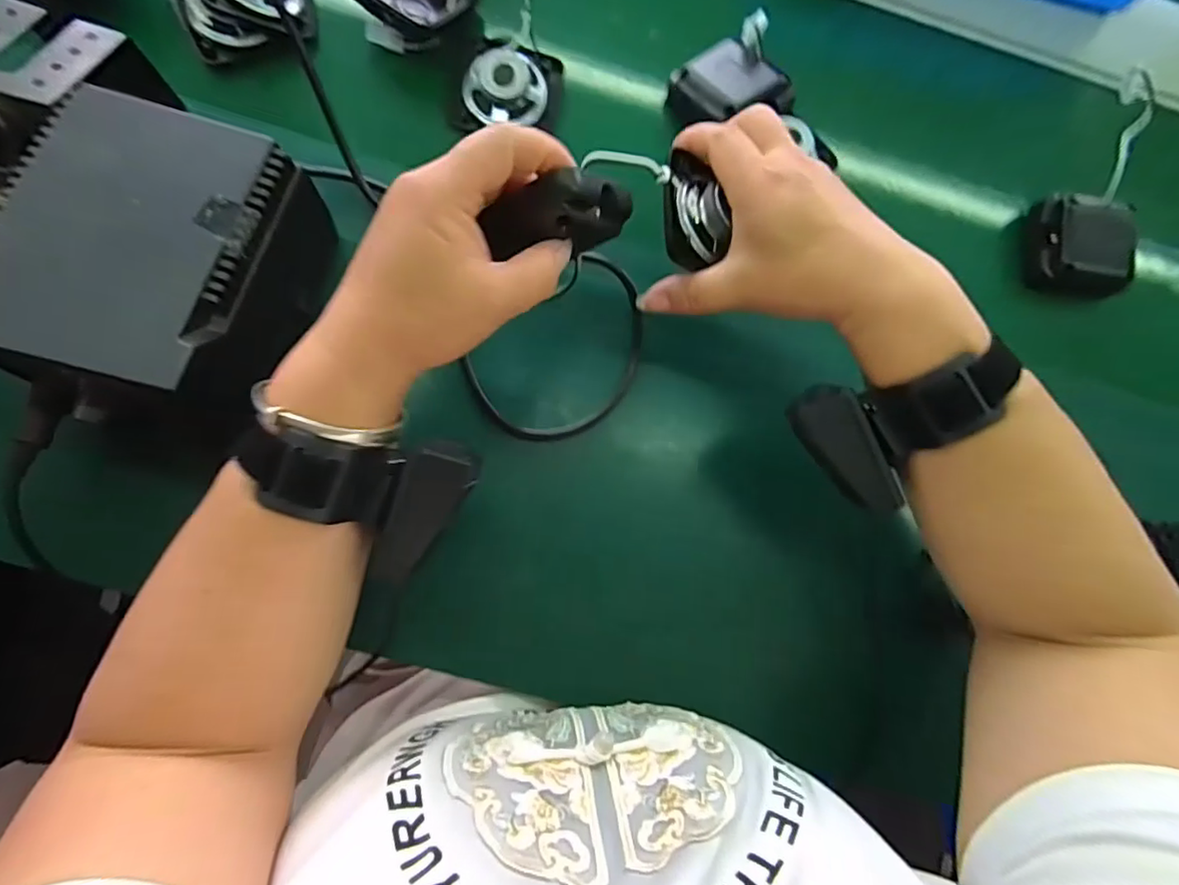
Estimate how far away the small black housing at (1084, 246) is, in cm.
40.7
